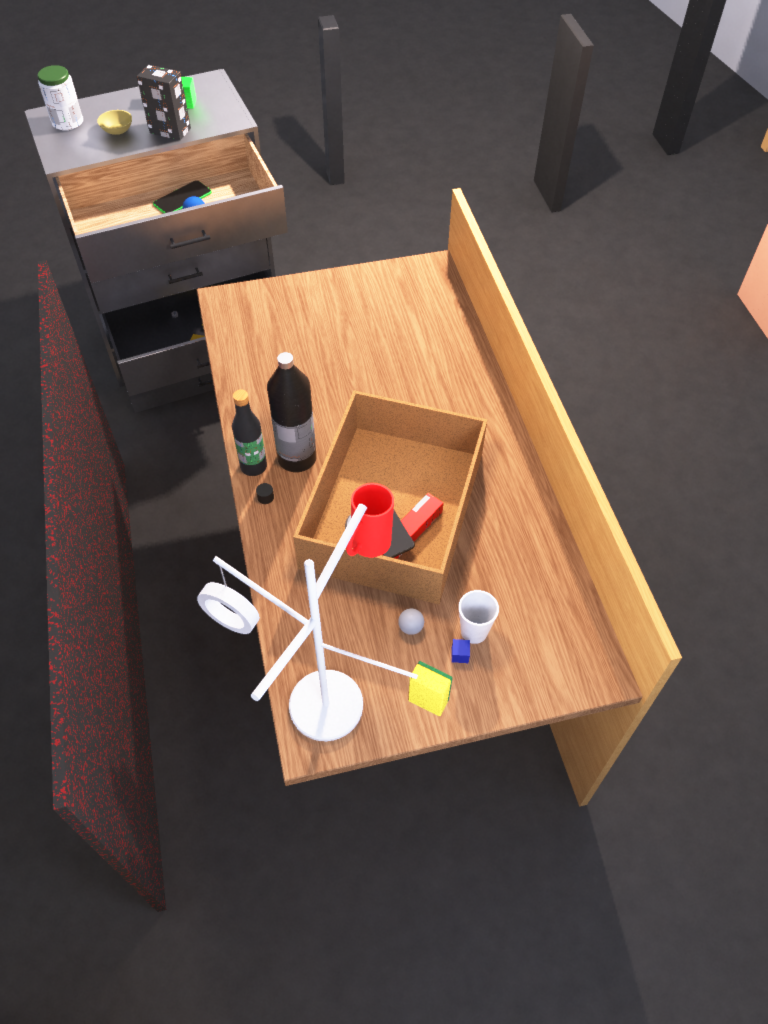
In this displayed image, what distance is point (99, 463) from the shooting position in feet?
7.677

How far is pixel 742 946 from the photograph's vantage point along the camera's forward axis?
6.638ft

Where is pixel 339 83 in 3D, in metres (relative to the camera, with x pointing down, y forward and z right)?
(-1.592, 3.293, -0.165)

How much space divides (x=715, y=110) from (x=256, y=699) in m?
3.796

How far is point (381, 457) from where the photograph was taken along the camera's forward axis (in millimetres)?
1985

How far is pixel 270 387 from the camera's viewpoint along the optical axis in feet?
5.837

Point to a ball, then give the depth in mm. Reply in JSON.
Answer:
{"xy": [411, 621], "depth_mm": 1700}

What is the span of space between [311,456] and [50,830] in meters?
1.132

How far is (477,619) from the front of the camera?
1748 millimetres

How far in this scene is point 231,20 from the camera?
4.398m

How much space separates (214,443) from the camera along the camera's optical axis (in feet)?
9.374

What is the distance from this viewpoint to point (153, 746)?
7.491 feet

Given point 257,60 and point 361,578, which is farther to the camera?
point 257,60

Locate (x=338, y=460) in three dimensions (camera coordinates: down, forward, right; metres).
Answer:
(-0.112, 1.924, -0.099)

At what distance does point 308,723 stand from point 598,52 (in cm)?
386.6

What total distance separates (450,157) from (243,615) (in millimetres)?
2902

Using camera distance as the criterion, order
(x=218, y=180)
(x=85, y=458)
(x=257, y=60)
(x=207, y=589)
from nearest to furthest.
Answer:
(x=207, y=589), (x=85, y=458), (x=218, y=180), (x=257, y=60)

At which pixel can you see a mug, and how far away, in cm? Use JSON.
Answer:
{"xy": [372, 527], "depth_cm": 139.0}

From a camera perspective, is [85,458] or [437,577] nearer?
[437,577]
